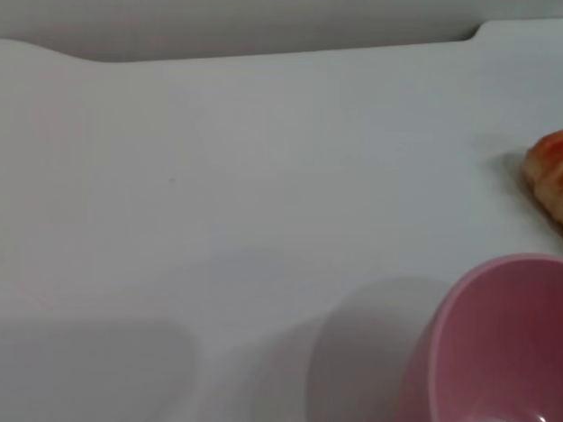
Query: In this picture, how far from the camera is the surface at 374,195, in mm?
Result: About 317 millimeters
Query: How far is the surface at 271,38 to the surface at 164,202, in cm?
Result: About 18.0 centimeters
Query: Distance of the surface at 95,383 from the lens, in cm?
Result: About 20.8 centimeters
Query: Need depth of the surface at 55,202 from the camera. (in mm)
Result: About 249 millimeters
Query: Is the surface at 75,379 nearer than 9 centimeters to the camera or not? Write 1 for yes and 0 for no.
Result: 0
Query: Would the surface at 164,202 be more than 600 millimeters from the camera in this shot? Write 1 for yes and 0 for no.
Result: 0
